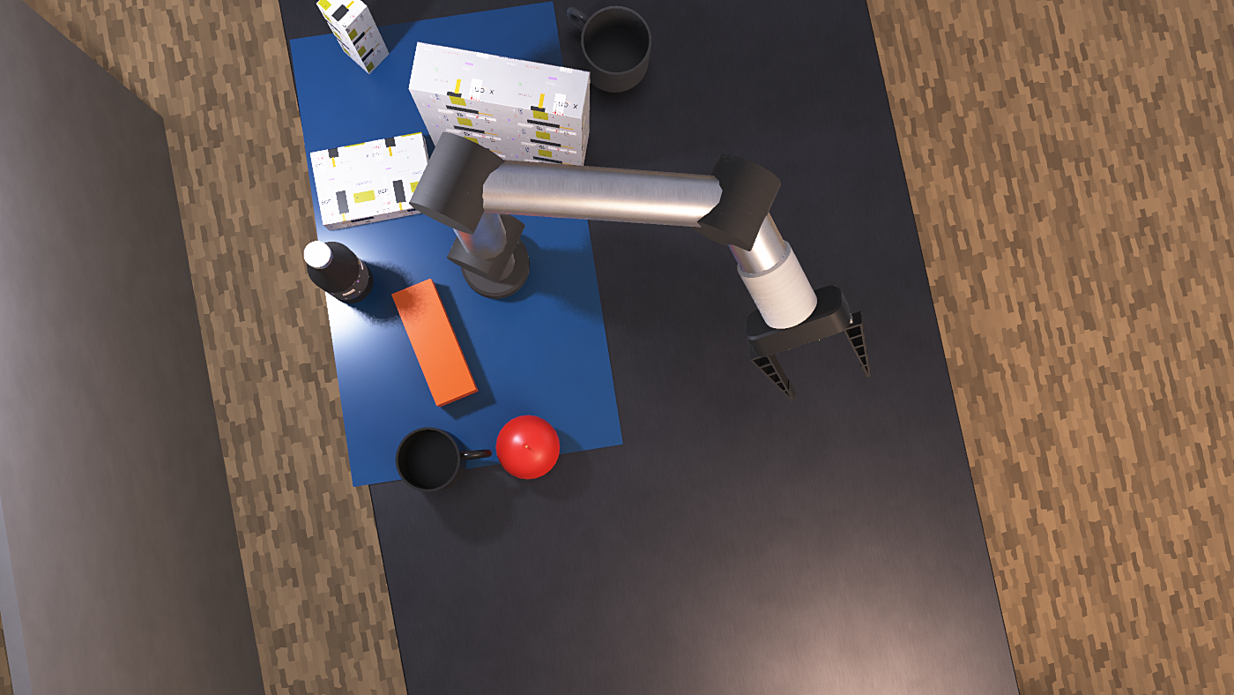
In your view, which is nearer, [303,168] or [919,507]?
[919,507]

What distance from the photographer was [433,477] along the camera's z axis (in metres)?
1.809

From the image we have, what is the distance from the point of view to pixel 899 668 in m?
1.809

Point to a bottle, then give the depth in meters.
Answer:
(338, 271), 1.663 meters

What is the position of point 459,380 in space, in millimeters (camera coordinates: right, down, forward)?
(-202, 42, 1783)

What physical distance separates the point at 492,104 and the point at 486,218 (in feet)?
0.704

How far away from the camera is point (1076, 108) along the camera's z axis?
2606 millimetres

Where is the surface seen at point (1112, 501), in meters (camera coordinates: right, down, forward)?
(0.906, 0.281, 2.543)

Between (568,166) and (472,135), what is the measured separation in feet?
1.435

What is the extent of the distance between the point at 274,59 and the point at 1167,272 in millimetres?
1702

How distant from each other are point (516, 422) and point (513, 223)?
27.6 cm

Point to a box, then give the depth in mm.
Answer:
[368,180], 1801 mm

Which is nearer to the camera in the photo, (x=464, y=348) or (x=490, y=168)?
(x=490, y=168)

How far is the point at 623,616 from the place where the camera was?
180.6 centimetres

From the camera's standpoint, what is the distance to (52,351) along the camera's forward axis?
177.0 cm

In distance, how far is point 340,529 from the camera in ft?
8.220

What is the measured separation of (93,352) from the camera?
1.927 metres

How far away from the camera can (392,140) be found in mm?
1806

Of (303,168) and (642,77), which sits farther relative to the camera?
(303,168)
